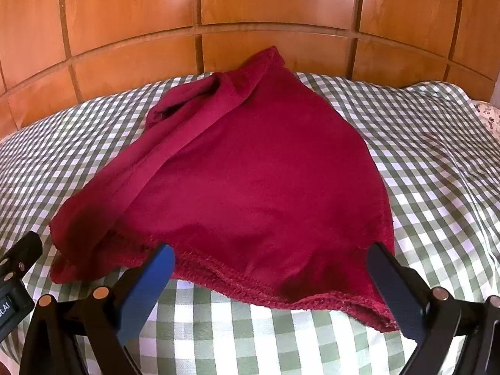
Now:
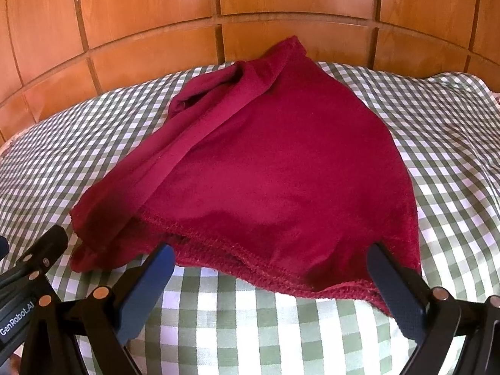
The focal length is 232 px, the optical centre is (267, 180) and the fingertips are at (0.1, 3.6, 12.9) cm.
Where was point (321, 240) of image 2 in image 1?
[295, 252]
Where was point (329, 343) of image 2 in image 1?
[307, 353]
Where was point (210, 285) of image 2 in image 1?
[186, 297]
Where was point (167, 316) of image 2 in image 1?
[146, 327]
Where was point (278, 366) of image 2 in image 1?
out of view
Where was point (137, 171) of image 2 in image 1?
[114, 183]
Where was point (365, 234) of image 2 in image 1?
[340, 245]
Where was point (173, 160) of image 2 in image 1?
[149, 173]
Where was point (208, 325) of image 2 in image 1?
[185, 337]
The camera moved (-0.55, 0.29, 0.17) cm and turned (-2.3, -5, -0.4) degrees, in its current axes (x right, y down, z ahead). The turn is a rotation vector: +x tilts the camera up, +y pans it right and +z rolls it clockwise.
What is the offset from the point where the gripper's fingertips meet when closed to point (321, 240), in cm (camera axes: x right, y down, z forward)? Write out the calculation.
Same point in image 1: (295, 252)
Lens distortion: small
Corrected for the turn = (295, 252) rotated by (2.3, 5, 0.4) degrees = (315, 243)
Parallax in x = 315 - 321 = -6 px, too small to triangulate
Depth by eye: about 17.5 cm
Right of the camera: about 4.2 cm
Down from the camera: about 4.7 cm
Offset = (right, down, depth) - fingertips = (4.2, 4.7, 17.5) - (0.1, 3.6, 12.9) = (4.1, 1.1, 4.6) cm
Would closing now pinch that exact spot? no
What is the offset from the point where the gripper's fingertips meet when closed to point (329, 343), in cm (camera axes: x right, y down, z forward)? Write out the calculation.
Same point in image 1: (307, 353)
Lens distortion: too large to triangulate
Depth by eye: about 13.5 cm
Right of the camera: about 4.6 cm
Down from the camera: about 12.0 cm
Offset = (right, down, depth) - fingertips = (4.6, 12.0, 13.5) - (0.1, 3.6, 12.9) = (4.5, 8.4, 0.6) cm
Would closing now pinch that exact spot? no
